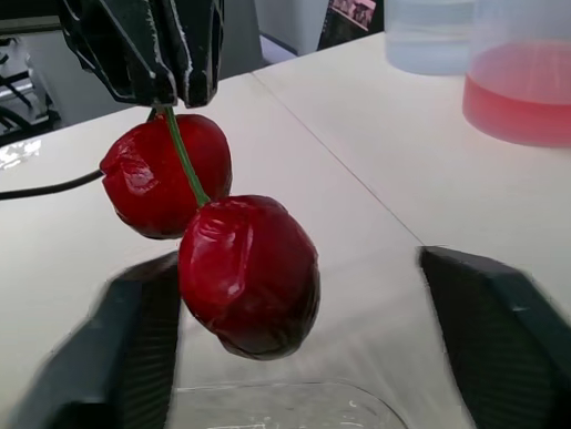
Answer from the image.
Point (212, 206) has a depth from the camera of 8 cm.
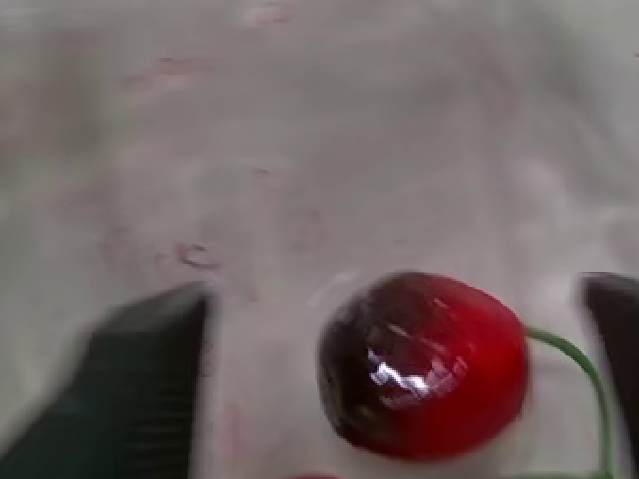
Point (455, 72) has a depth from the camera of 14 cm.
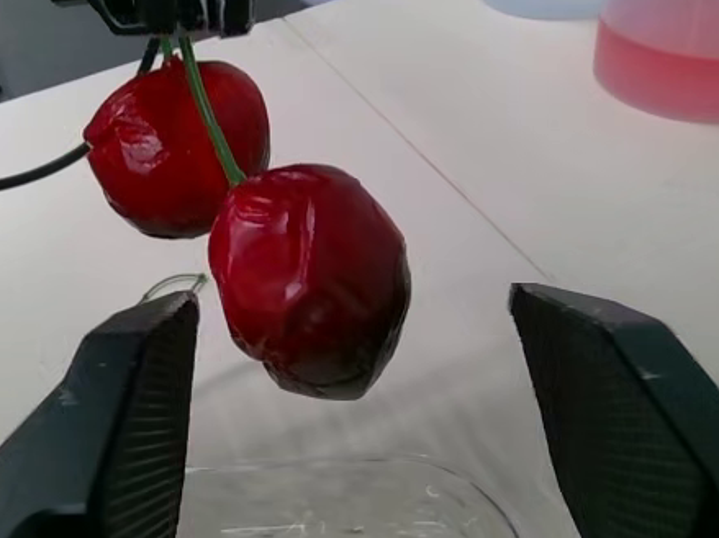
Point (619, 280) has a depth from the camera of 38 cm.
